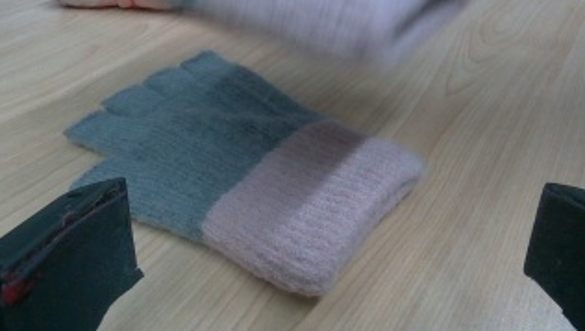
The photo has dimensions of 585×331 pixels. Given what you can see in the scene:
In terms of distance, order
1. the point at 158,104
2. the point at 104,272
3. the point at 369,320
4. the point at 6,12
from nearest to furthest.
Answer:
the point at 104,272 < the point at 369,320 < the point at 158,104 < the point at 6,12

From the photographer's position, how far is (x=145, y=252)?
0.150m

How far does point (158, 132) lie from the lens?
0.191 metres

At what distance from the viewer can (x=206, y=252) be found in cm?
15.0

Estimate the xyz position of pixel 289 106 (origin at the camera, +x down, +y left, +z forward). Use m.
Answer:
(-0.030, 0.001, 0.206)

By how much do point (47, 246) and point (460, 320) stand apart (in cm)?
12.0

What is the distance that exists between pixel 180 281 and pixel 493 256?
0.114 metres

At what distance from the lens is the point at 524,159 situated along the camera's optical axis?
186mm

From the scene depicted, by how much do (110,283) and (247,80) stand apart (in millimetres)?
155

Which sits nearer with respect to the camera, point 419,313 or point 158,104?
point 419,313

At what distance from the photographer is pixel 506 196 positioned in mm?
169

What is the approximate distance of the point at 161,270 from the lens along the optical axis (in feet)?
0.473

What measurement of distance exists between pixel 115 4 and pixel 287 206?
0.895 feet

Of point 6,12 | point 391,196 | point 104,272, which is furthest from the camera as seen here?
point 6,12

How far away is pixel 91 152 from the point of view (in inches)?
7.68

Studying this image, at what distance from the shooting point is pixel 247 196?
0.154m

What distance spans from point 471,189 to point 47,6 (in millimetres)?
360

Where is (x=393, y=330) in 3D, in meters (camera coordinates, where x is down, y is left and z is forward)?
(0.053, -0.032, 0.126)

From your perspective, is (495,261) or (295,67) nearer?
(495,261)

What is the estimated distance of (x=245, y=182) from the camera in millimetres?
160

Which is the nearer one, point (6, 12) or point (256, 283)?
point (256, 283)

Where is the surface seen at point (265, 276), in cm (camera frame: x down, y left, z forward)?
(3.8, 0.9, 13.7)
